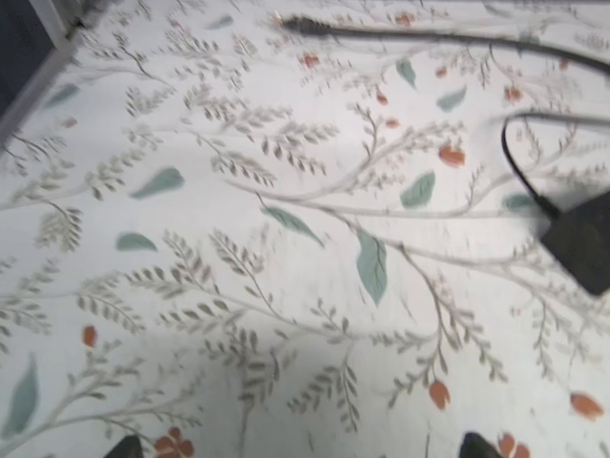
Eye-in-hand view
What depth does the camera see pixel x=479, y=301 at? 176 millimeters
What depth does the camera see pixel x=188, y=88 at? 270 millimeters
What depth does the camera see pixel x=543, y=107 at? 250 millimeters
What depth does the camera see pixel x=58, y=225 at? 205 millimeters
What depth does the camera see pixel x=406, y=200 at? 210 millimeters
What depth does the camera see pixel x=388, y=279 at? 183 millimeters
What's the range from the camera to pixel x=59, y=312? 177 millimeters
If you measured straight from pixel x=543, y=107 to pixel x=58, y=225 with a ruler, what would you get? 303 millimeters
